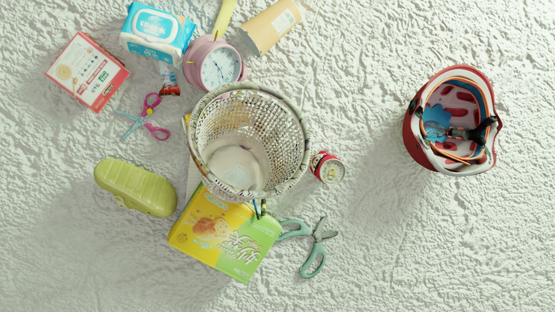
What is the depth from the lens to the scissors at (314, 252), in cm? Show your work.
Edge pixels: (303, 222), (303, 278)
Real span across the view ~ 13.8 cm
Span in pixels = 278 - 222 = 56 px
Focal length ~ 400 px
Distance from the camera = focal length * real span / span in pixels = 400 * 13.8 / 56 = 98.6 cm
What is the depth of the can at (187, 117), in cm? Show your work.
Edge pixels: (185, 133), (226, 97)
Real span across the view ~ 11.9 cm
Span in pixels = sqrt((226 - 185)**2 + (133 - 97)**2) = 55 px
Distance from the camera = focal length * real span / span in pixels = 400 * 11.9 / 55 = 86.5 cm
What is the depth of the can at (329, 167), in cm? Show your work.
Edge pixels: (312, 158), (343, 178)
Real span across the view ~ 8.5 cm
Span in pixels = sqrt((343 - 312)**2 + (178 - 158)**2) = 37 px
Distance from the camera = focal length * real span / span in pixels = 400 * 8.5 / 37 = 91.9 cm
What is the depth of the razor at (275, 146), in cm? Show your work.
Edge pixels: (274, 128), (273, 188)
Real span across the view ~ 14.0 cm
Span in pixels = sqrt((274 - 273)**2 + (188 - 128)**2) = 60 px
Distance from the camera = focal length * real span / span in pixels = 400 * 14.0 / 60 = 93.3 cm
